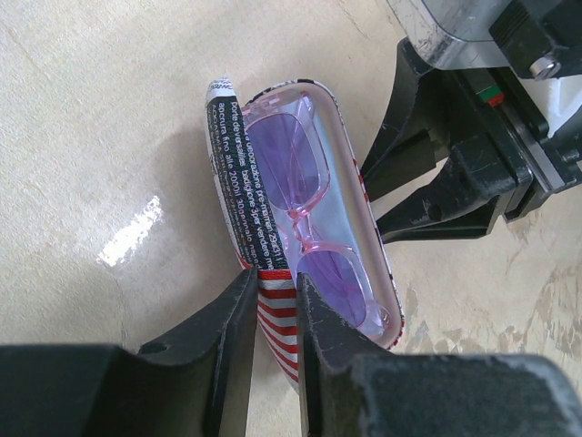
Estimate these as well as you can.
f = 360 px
The Euclidean distance from the surface at [34, 45] to the surface at [54, 84] measures 2cm.
The z-distance from the camera to the surface at [201, 16] is 21cm.
Given the surface at [34, 45] and the surface at [296, 296], the farther one from the lens is the surface at [34, 45].
Of the surface at [421, 84] and the surface at [54, 84], the one farther from the camera is the surface at [54, 84].
Of the two, the surface at [504, 341] and the surface at [546, 137], the one nearest the camera is the surface at [546, 137].
